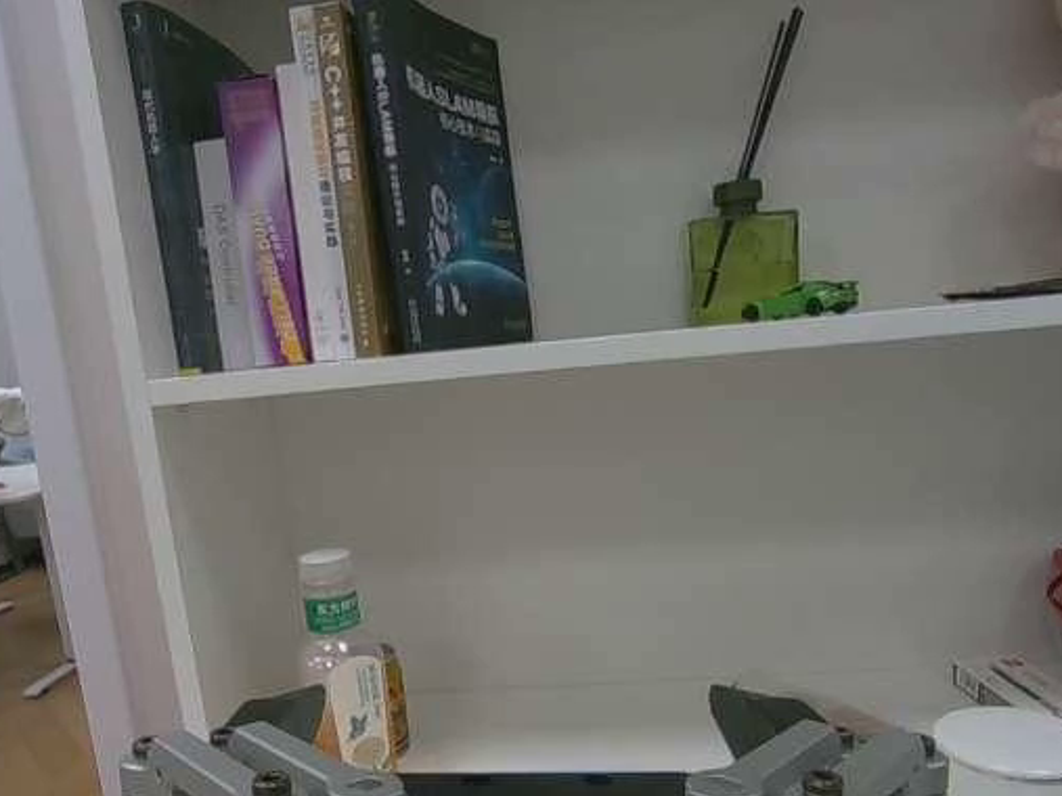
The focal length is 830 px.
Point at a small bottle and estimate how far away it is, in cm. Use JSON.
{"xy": [759, 264], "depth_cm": 69.8}
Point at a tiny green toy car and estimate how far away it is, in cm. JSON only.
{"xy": [815, 296], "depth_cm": 50.3}
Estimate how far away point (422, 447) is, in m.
0.802
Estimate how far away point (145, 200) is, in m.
0.583
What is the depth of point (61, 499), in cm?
84.6
